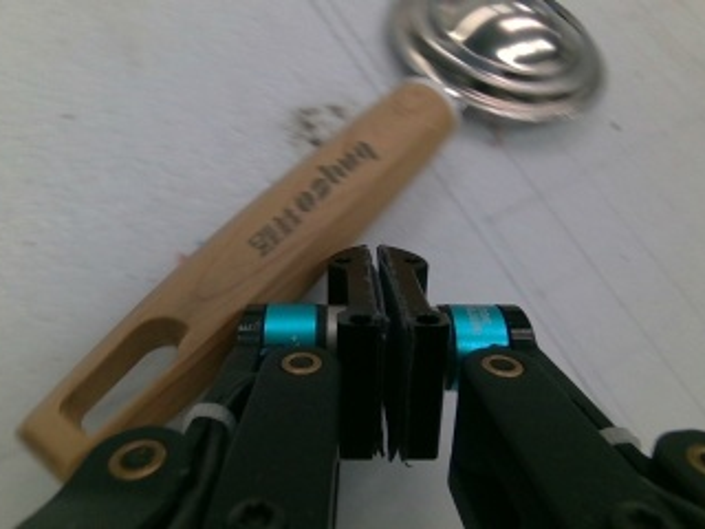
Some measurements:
Operator: distance camera the slick steel bowl at (503,54)
Robot: Approx. 6.2 in
Operator: Estimate how far from the lens the surface at (624,201) is.
Robot: Approx. 5.9 in
Operator: Determine whether the surface at (47,120) or the surface at (487,329) is closer to the camera.
Robot: The surface at (487,329)
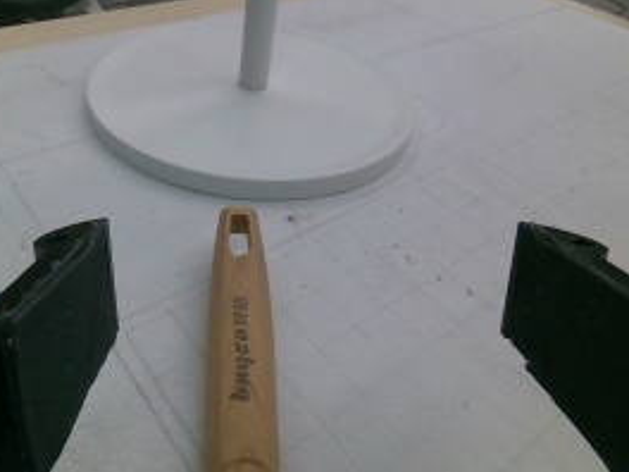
Operator: distance camera the wooden handle at (239,356)
Robot: Approx. 6.7 in
Operator: Estimate how far from the lens the surface at (63,108) is.
Robot: Approx. 11.8 in
Operator: Determine whether the surface at (160,342) or the surface at (472,208) is closer to the camera.
Robot: The surface at (160,342)
